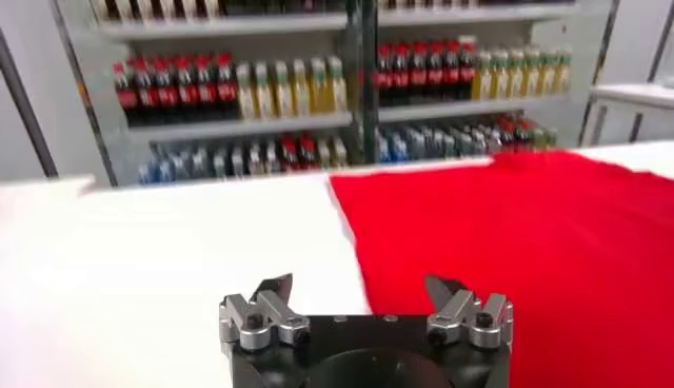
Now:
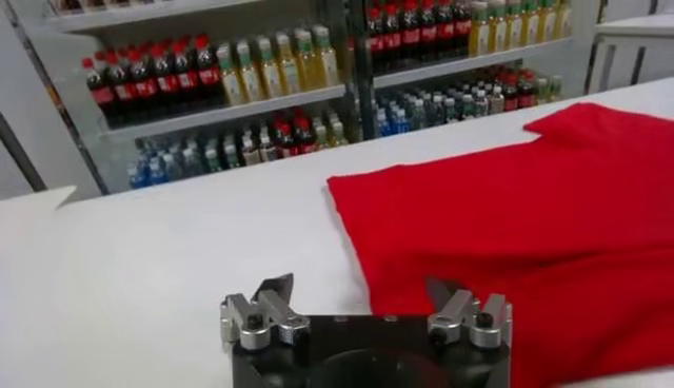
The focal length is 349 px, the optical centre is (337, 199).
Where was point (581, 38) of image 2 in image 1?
[578, 97]
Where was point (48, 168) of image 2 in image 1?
[65, 159]
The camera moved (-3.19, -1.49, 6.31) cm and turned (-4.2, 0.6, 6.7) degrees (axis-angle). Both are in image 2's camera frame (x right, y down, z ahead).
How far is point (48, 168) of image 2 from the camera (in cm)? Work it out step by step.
In image 1: (65, 159)
Lens distortion: small
Without the rotation = (65, 159) rotated by (4.2, -0.6, -6.7) degrees = (53, 165)
Parallax in x = 53 - 48 = 5 px, too small to triangulate
Estimated depth ≈ 182.6 cm
